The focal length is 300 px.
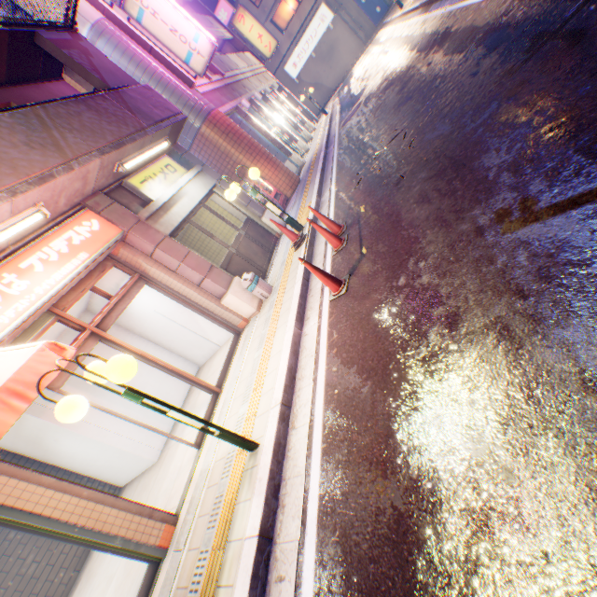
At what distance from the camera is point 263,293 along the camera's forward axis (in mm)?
7121

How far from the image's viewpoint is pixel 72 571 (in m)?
7.29

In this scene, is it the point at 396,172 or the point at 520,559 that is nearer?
the point at 520,559

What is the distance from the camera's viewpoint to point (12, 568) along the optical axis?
6.77 meters

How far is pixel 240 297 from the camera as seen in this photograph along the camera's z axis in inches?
275

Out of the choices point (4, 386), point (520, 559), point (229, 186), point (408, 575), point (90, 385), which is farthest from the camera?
point (229, 186)

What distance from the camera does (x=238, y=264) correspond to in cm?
799

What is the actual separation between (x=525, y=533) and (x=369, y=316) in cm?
237

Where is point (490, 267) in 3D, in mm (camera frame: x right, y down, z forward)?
(1658, -270, 2582)

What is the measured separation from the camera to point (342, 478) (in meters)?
2.64

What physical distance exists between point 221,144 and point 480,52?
384 inches

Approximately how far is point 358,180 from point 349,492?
21.4 feet

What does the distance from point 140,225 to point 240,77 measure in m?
15.5

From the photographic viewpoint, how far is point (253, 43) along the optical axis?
21.9 m

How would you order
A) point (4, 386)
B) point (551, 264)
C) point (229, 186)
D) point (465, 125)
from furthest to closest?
point (229, 186), point (465, 125), point (4, 386), point (551, 264)

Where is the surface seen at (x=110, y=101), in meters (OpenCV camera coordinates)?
(-4.19, -4.40, 6.66)

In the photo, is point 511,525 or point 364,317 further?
point 364,317

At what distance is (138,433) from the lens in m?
7.20

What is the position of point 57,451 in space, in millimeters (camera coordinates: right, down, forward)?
(-6046, 3847, 7484)

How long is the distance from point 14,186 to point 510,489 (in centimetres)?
627

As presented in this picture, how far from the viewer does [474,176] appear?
3.48m

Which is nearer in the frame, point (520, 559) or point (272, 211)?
point (520, 559)

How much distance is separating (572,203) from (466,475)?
2.14 metres
